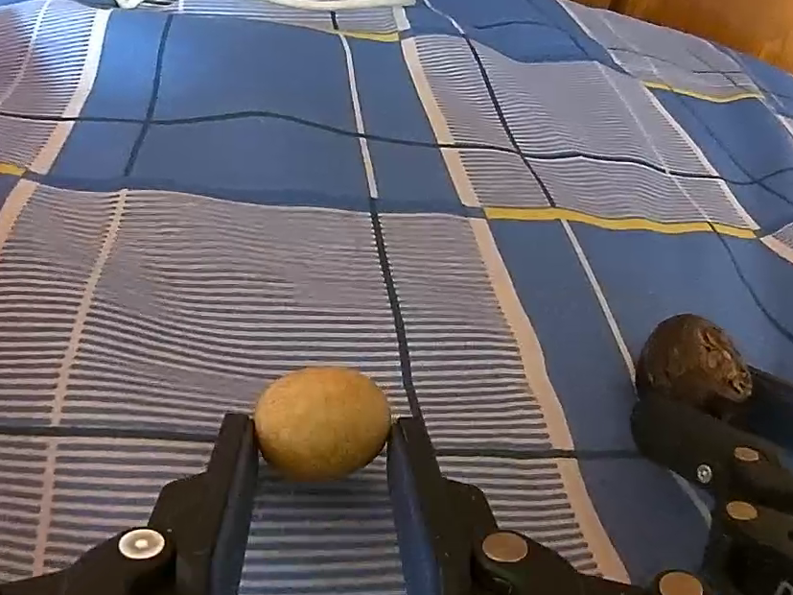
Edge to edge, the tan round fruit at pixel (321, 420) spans twenty-seven millimetres.
